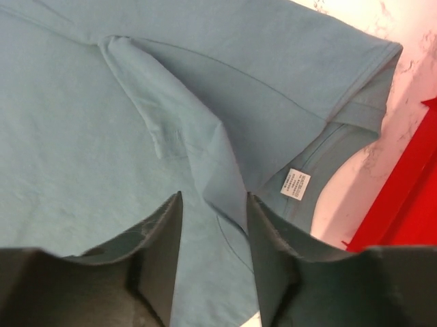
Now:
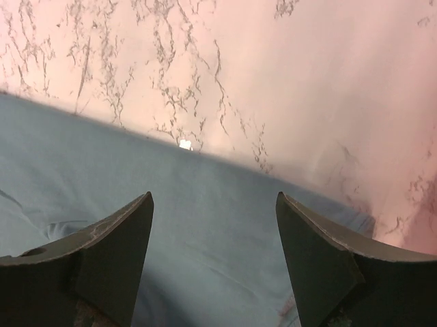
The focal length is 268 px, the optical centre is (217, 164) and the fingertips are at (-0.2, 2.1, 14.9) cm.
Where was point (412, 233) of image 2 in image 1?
[419, 72]
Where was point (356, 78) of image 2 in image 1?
out of view
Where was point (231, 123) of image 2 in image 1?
out of view
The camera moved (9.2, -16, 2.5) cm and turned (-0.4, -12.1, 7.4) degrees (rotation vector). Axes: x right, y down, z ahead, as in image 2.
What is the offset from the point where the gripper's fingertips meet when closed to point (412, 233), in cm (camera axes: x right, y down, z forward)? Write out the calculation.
In image 1: (419, 72)
Lens distortion: small
Without the rotation = (419, 72) rotated by (0.4, 12.1, -7.4) degrees = (509, 15)
Parallax in y = 15 - 233 = -218 px
Pixels from centre = 15 - 164 = -149 px
Depth = (focal length * move down - pixels from centre * move ahead) / parallax = (268 * (-16) - (-149) * 2.5) / (-218) = (-4288 - (-372.5)) / (-218) = -3915.5 / (-218) = 18.0 cm
Right of the camera ≈ 13.3 cm
Down from the camera ≈ 4.7 cm
Offset = (right, down, depth) - fingertips = (13.3, 4.7, 18.0) - (-0.2, 2.1, 14.9) = (13.5, 2.6, 3.1) cm
Would closing now pinch that exact spot? no
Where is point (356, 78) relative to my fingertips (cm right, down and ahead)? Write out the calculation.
In image 1: out of view, so can't triangulate
Estimated depth ≈ 17.6 cm
Right of the camera = (x - centre x) * depth / focal length = (356 - 217) * 17.6 / 268 = 9.1 cm
Down from the camera = (y - centre y) * depth / focal length = (78 - 164) * 17.6 / 268 = -5.6 cm
Offset = (right, down, depth) - fingertips = (9.1, -5.6, 17.6) - (-0.2, 2.1, 14.9) = (9.3, -7.7, 2.7) cm
Would closing now pinch that exact spot? no
